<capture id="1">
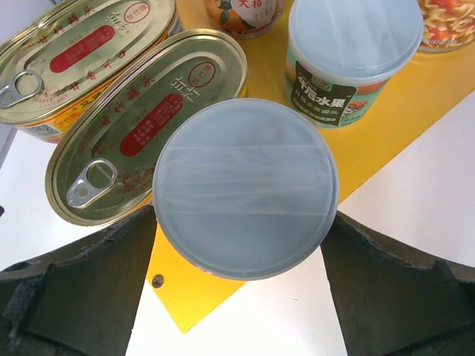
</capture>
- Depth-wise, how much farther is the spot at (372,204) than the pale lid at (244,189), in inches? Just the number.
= 16.4
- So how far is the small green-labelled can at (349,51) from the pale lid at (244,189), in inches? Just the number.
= 3.5
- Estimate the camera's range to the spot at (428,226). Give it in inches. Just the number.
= 20.2
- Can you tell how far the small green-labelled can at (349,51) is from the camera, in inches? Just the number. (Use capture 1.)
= 5.6
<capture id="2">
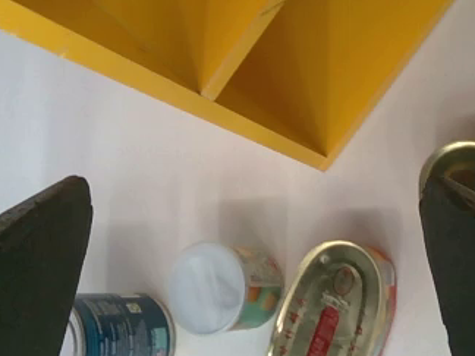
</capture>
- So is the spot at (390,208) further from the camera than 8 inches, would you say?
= Yep.
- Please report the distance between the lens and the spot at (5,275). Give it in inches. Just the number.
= 4.0
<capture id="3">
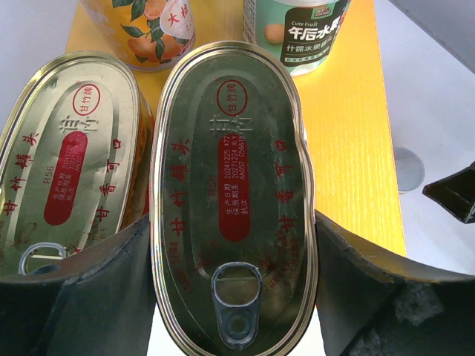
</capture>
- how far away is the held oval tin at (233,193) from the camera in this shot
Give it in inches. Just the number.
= 5.4
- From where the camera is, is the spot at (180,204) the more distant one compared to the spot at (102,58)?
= Nope.
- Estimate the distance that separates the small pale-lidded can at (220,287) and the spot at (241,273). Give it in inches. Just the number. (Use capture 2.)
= 0.8
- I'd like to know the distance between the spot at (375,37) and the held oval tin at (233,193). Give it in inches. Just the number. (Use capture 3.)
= 6.8
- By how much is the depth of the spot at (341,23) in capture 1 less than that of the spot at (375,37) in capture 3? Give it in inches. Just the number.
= 2.7
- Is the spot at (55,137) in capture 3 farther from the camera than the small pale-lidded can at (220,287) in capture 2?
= Nope.
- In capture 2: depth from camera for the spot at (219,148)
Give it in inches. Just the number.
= 21.0
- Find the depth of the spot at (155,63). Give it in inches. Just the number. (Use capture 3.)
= 8.0
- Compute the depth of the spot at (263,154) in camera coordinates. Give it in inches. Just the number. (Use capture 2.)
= 19.9
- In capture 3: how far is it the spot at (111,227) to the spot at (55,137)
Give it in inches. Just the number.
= 2.4
